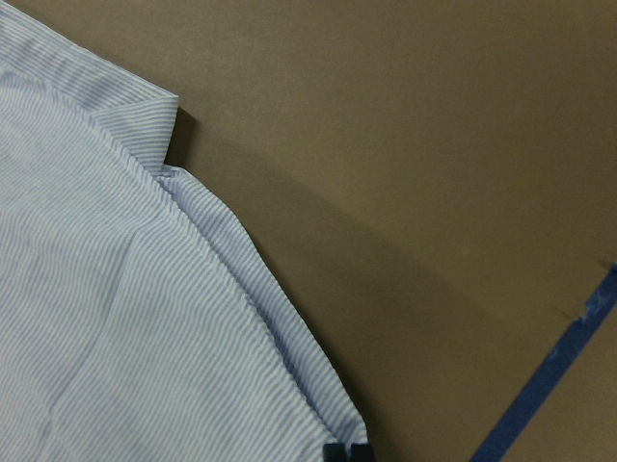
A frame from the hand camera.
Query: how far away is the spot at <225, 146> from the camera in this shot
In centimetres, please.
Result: 23.8cm.
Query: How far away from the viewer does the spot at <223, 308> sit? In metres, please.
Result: 0.186m.
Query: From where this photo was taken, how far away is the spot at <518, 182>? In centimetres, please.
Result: 20.9cm.
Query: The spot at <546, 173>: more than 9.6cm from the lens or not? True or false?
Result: True.
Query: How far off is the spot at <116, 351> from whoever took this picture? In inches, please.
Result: 8.2in.
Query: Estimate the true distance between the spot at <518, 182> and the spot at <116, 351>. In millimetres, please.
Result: 204mm.
